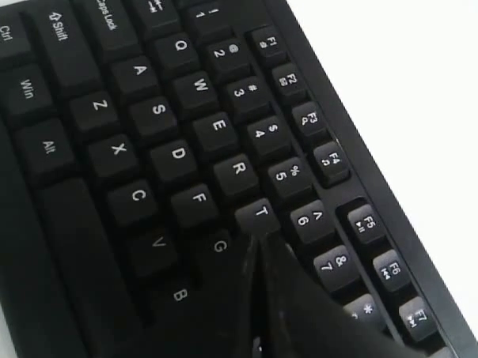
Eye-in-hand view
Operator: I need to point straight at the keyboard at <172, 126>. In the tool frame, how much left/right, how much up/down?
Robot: left: 0.031 metres; up: 0.039 metres
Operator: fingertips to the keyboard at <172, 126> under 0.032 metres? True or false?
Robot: false
